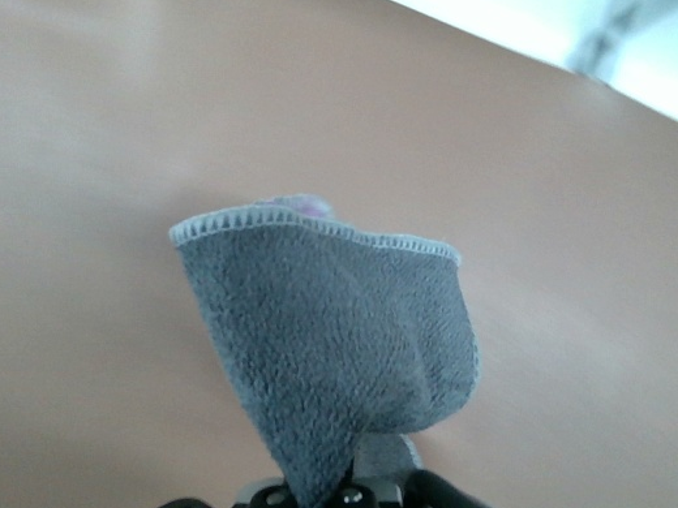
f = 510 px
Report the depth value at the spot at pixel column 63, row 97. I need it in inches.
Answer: About 15.9 in.
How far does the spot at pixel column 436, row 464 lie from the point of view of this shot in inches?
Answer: About 13.9 in.
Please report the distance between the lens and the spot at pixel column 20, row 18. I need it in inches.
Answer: About 16.3 in.
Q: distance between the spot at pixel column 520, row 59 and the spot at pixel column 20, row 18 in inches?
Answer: About 15.6 in.
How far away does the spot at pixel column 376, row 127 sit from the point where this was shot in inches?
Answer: About 15.1 in.
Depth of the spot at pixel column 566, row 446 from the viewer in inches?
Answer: About 13.7 in.
